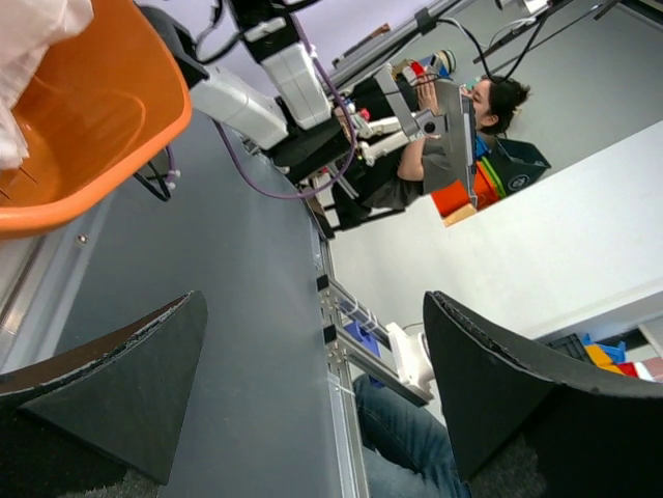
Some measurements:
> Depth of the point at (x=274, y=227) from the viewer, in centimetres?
76.8
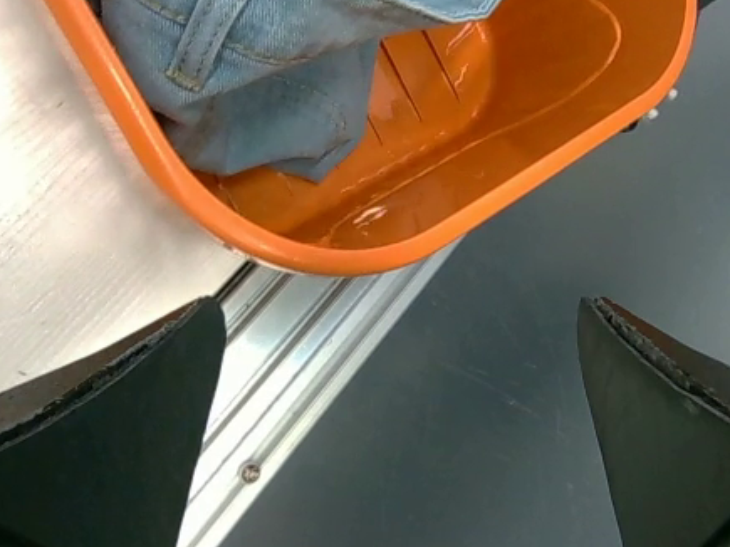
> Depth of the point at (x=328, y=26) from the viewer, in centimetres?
22.2
